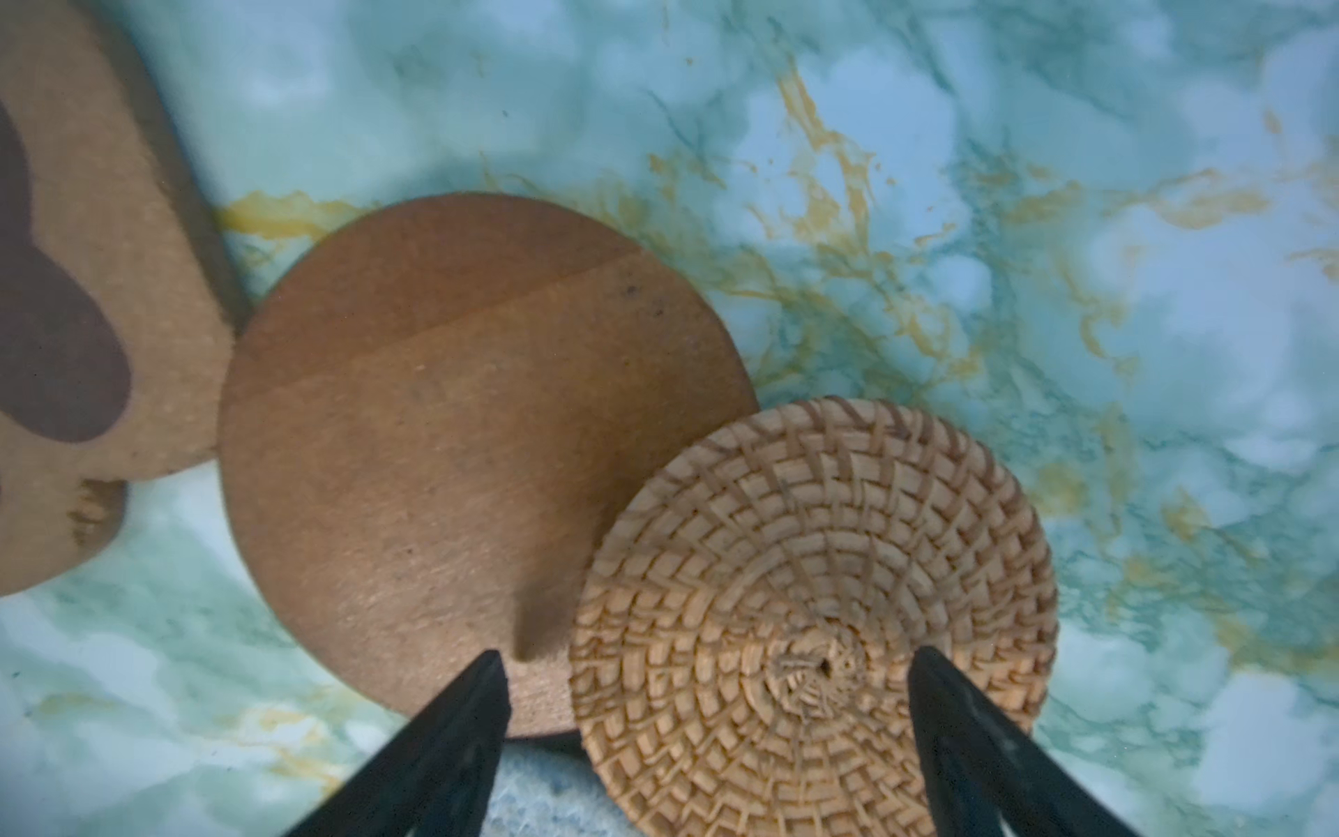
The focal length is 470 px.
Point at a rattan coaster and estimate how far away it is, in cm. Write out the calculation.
Position in the image: (812, 579)
Endpoints: (576, 616), (1056, 616)
Span in pixels = 1056 - 576 = 480 px
True span ~ 10.3 cm
Depth = focal length * true span / span in pixels = 470 * 10.3 / 480 = 10.1 cm
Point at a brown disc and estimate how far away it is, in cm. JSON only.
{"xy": [463, 464], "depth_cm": 9.7}
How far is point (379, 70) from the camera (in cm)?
9.1
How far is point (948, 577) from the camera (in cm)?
9.9
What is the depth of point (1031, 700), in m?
0.105
